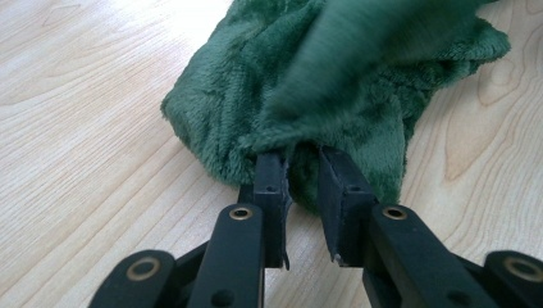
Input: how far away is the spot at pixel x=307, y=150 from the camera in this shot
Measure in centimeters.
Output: Maybe 9.9 cm.
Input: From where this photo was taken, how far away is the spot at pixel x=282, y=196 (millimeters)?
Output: Roughly 77 mm from the viewpoint.
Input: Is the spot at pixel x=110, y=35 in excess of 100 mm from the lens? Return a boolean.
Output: true
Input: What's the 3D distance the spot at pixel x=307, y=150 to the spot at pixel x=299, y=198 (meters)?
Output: Just about 0.019 m.
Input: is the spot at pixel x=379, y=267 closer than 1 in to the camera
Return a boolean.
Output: false
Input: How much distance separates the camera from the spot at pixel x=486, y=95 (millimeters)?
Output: Roughly 161 mm from the viewpoint.
